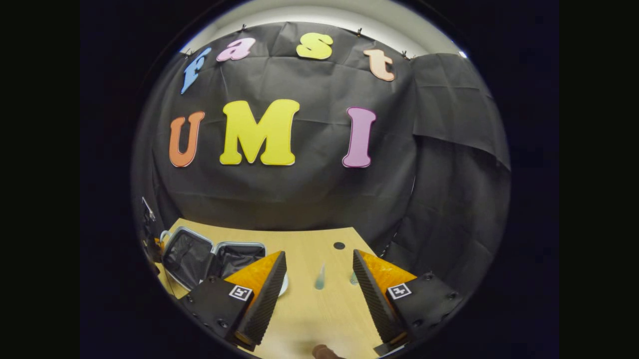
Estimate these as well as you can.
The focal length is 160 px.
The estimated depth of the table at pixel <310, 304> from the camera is 405 millimetres.
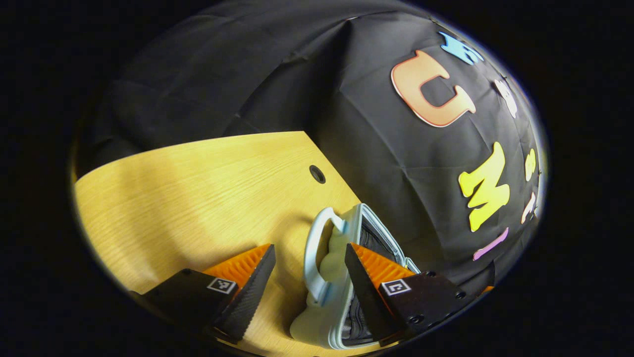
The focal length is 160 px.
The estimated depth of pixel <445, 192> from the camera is 384 millimetres.
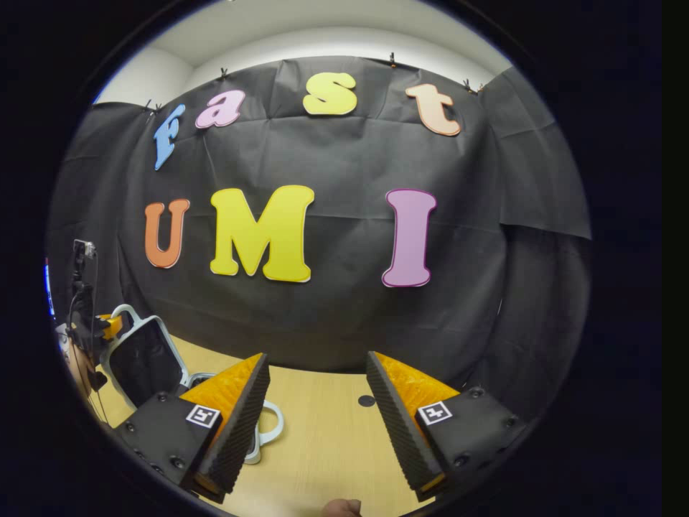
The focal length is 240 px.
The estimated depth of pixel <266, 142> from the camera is 655 millimetres.
